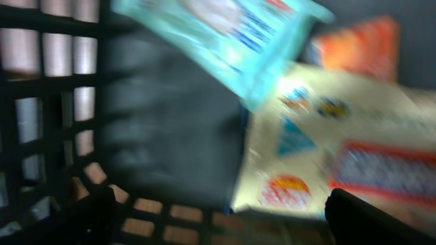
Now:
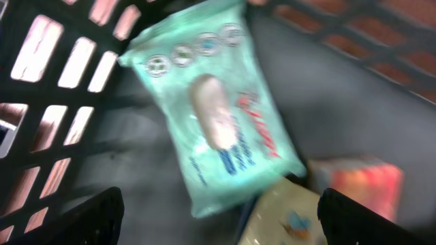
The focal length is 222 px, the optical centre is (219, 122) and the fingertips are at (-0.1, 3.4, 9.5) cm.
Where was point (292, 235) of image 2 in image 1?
[292, 107]
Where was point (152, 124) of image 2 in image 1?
[148, 44]
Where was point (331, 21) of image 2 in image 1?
out of view
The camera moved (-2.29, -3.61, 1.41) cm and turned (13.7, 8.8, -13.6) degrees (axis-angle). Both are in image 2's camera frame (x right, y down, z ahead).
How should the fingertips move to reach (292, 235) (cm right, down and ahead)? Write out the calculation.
Same point in image 1: (292, 107)
Lens distortion: small
Without the rotation = (292, 107) rotated by (-13.7, -8.8, 13.6) degrees = (252, 173)
Shift in y = 173 − 235 = -62 px
Pixels from centre = 173 − 122 = 51 px
Depth = (focal length × move down − pixels from centre × move ahead) / shift = (222 × (-3.61) − 51 × 1.41) / (-62) = (-801.42 − 71.91) / (-62) = -873.33 / (-62) = 14.1 cm
Right of the camera = (x − centre x) × depth / focal length = (292 − 219) × 14.1 / 222 = 4.6 cm
Down from the camera = (y − centre y) × depth / focal length = (235 − 122) × 14.1 / 222 = 7.2 cm
Offset = (right, down, depth) − fingertips = (4.6, 7.2, 14.1) − (-0.1, 3.4, 9.5) = (4.7, 3.8, 4.6) cm
Between the fingers? no
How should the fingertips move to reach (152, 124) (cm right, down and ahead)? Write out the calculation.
Same point in image 1: (148, 44)
Lens distortion: small
Without the rotation = (148, 44) rotated by (-13.7, -8.8, 13.6) degrees = (129, 79)
Shift in y = 79 − 124 = -45 px
Pixels from centre = 79 − 122 = -43 px
Depth = (focal length × move down − pixels from centre × move ahead) / shift = (222 × (-3.61) − (-43) × 1.41) / (-45) = (-801.42 − (-60.63)) / (-45) = -740.79 / (-45) = 16.5 cm
Right of the camera = (x − centre x) × depth / focal length = (152 − 219) × 16.5 / 222 = -5.0 cm
Down from the camera = (y − centre y) × depth / focal length = (124 − 122) × 16.5 / 222 = 0.1 cm
Offset = (right, down, depth) − fingertips = (-5.0, 0.1, 16.5) − (-0.1, 3.4, 9.5) = (-4.9, -3.3, 7.0) cm
Between the fingers? no
